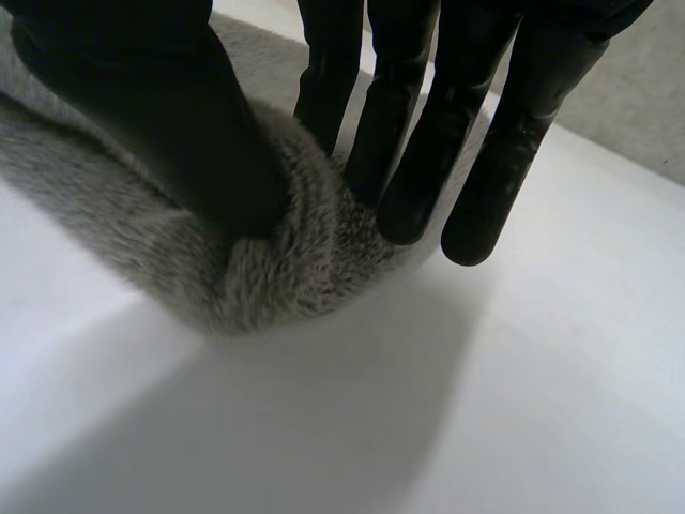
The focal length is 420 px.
how far apart the spot at x=583, y=94 and the spot at x=643, y=56
Use inches. Roughly is fine. Tell me briefly. -> Approximately 3 inches.
I need to know if the spot at x=583, y=94 is closer than 50 inches to the camera. Answer yes or no. -> Yes.
From the camera's point of view, is the spot at x=628, y=69 more than 40 inches away? Answer yes or no. -> No.
Measure how far the spot at x=628, y=69 and the spot at x=619, y=130 are from each other. Use inches. Roughly is fine. Tell me briefly. -> It's about 3 inches.
Is distance camera to the spot at x=619, y=130 smaller than 13 inches? Answer yes or no. -> No.
In this picture, how far from the camera is the spot at x=643, y=56, in inches? Roughly is fine. Tell me briefly. -> Somewhere near 21 inches.
